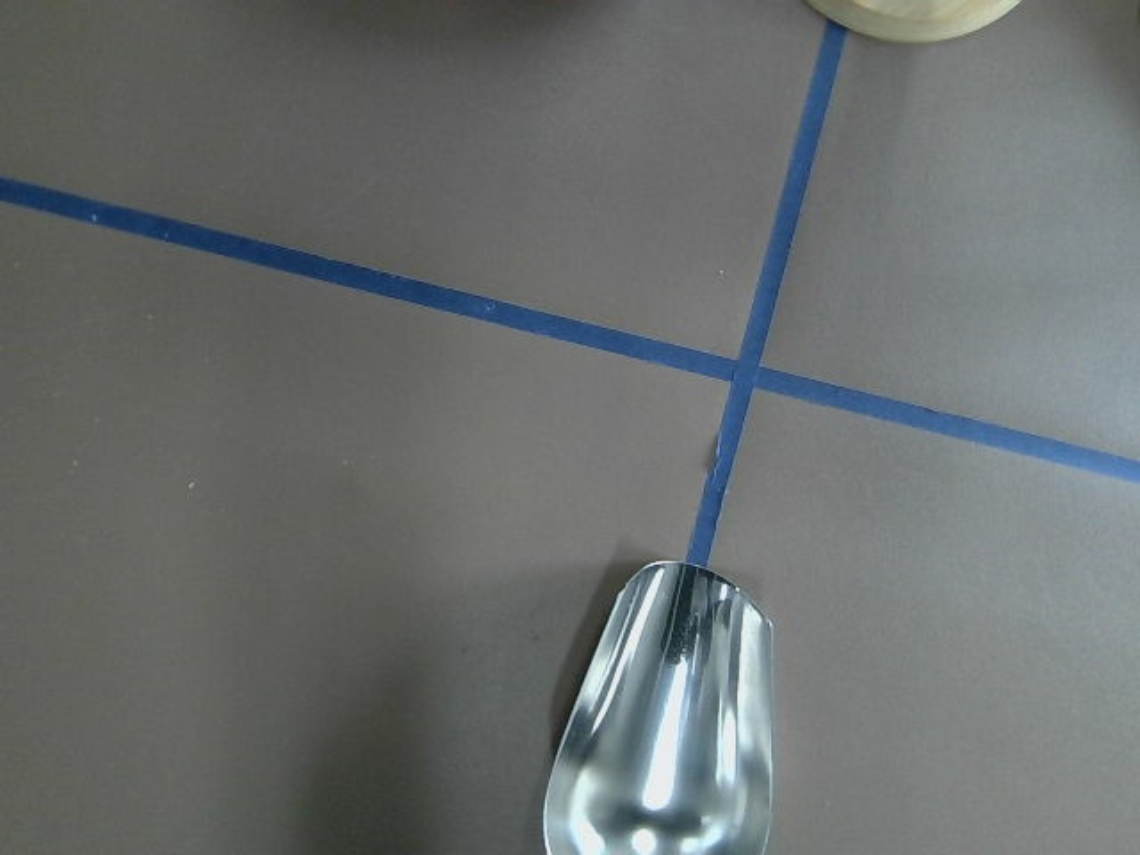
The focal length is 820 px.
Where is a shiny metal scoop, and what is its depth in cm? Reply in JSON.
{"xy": [663, 765], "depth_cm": 35.0}
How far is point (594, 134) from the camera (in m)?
0.356
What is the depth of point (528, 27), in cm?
35.2
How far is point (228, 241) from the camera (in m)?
0.350
